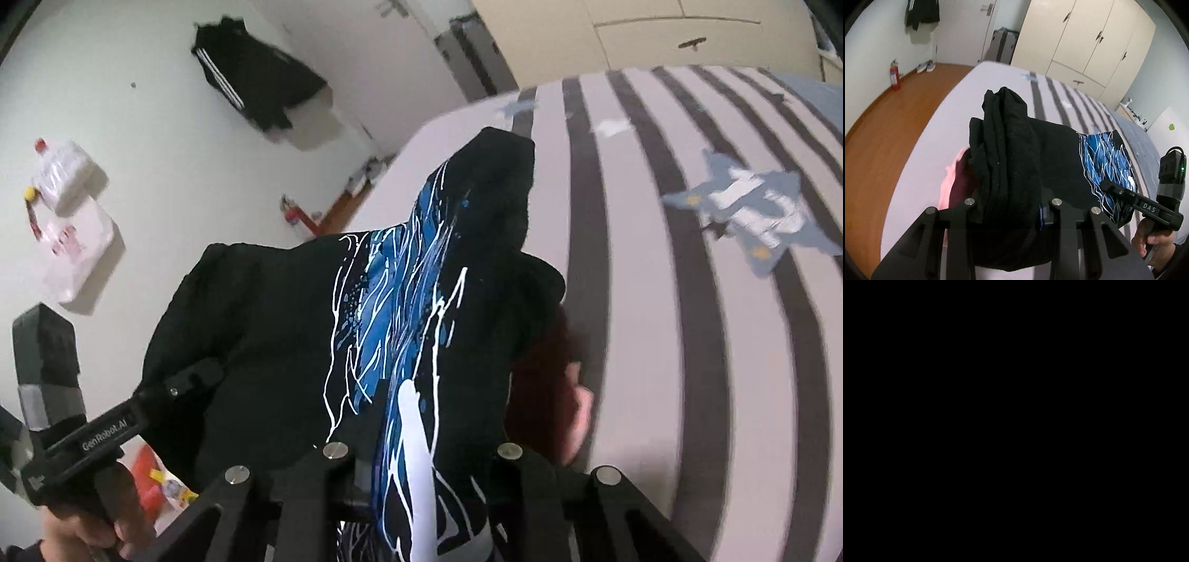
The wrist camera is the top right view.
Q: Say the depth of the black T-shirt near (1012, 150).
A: Roughly 9.9 cm.
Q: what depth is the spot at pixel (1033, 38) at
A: That's 97.2 cm.
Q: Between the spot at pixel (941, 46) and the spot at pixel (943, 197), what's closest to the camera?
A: That would be the spot at pixel (943, 197).
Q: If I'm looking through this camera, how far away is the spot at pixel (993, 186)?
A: Approximately 8.4 cm.
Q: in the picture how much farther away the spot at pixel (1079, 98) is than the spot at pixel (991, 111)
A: Just about 52.1 cm.
